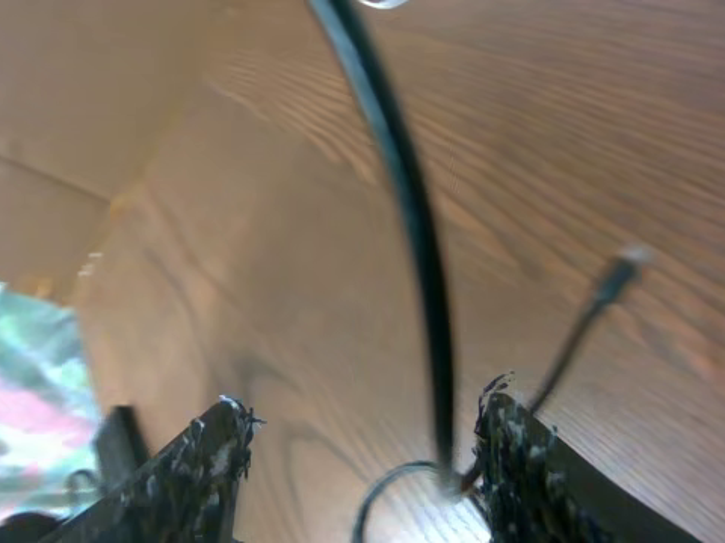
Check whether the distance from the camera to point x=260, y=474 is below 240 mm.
no
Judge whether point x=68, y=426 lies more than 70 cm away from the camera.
yes
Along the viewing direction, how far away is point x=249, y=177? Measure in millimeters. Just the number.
579
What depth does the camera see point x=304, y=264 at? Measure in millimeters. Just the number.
467
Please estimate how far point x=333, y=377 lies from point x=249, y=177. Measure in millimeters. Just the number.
289
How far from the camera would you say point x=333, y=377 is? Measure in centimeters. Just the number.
40.1
